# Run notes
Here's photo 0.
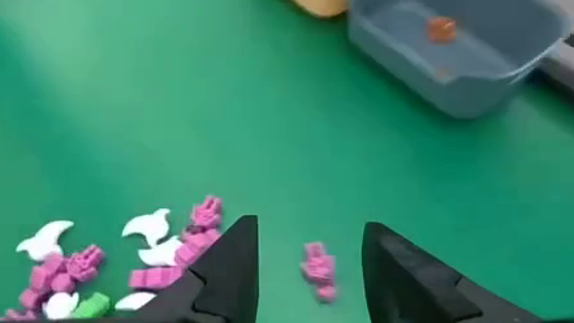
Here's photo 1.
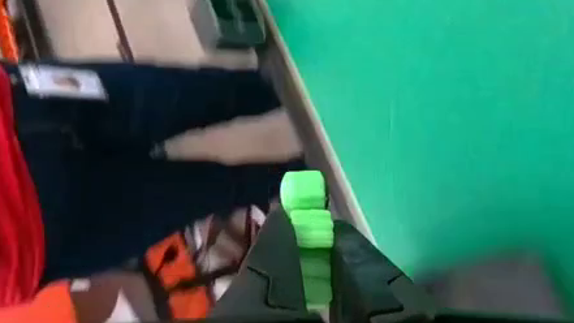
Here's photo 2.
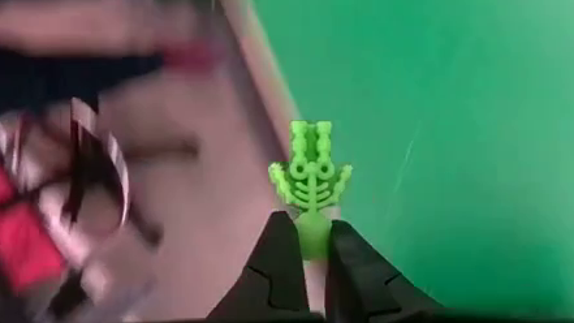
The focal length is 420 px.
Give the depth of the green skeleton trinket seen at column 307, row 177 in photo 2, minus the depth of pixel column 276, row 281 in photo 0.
-13.5 centimetres
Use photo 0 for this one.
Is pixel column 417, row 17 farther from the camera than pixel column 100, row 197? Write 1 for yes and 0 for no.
1
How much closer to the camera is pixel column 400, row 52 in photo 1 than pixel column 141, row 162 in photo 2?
95.9 centimetres
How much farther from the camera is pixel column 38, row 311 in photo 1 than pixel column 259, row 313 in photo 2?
111.1 centimetres
